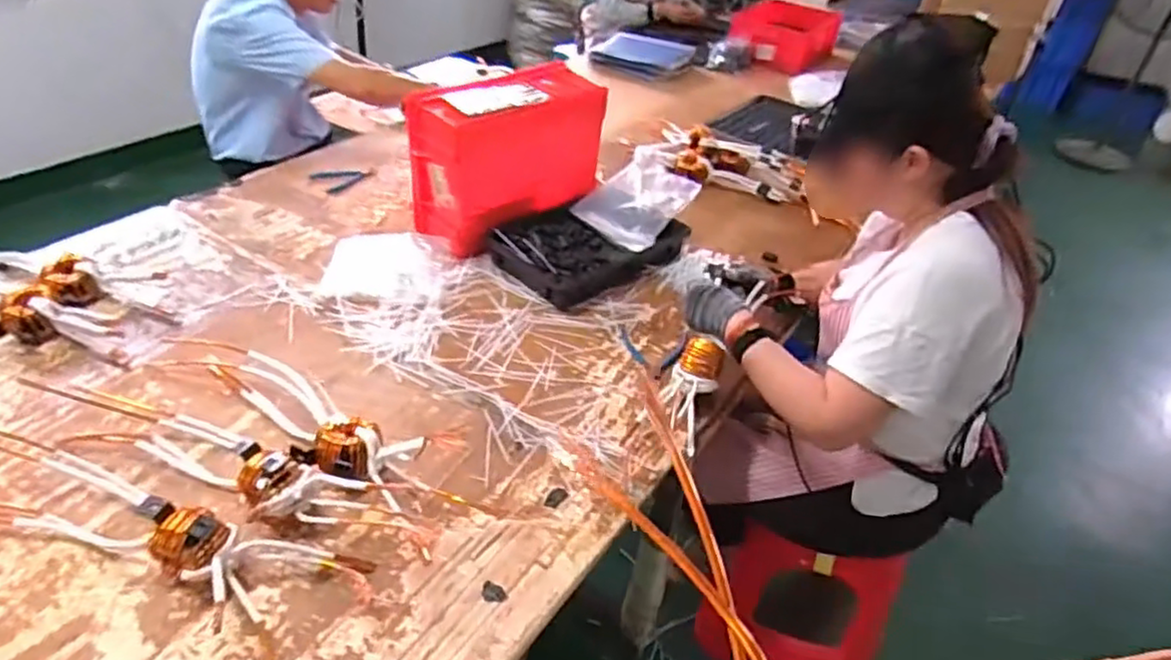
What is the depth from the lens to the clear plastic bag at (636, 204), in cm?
145.7
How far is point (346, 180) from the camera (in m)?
1.625
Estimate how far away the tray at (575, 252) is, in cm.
140.0
